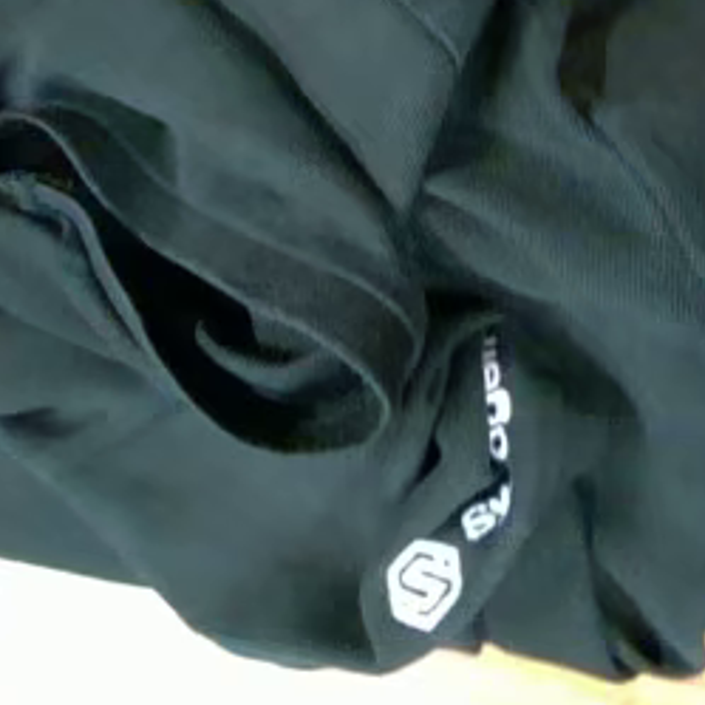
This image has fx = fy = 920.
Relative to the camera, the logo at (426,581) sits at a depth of 7 in.
